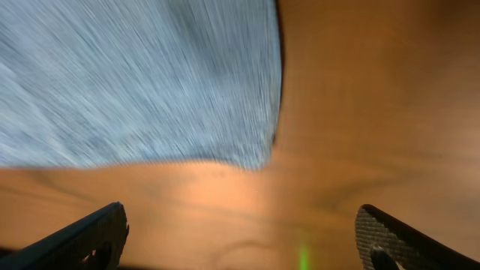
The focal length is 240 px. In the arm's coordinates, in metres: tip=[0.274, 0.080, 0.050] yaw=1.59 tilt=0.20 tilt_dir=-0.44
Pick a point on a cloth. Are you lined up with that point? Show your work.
Cloth: pixel (140, 79)
Going straight down, the gripper lands at: (247, 132)
Gap right in the image ≈ -0.059 m
Gap up in the image ≈ 0.031 m
Image right, in the arm's axes = (cos(yaw), sin(yaw)) = (cos(1.59), sin(1.59)) = (-0.019, 1.000)
Image up, in the arm's axes = (-sin(yaw), cos(yaw)) = (-1.000, -0.019)
Move = gap right · image right + gap up · image up = -0.059 · (-0.019, 1.000) + 0.031 · (-1.000, -0.019) = (-0.030, -0.060) m
New position = tip + move = (0.274, 0.080) + (-0.030, -0.060) = (0.244, 0.020) m
Distance to move = √((-0.030)² + (-0.060)²) = 0.067 m
Lined up (within 0.02 m)? 0.067 ≥ 0.02, so no
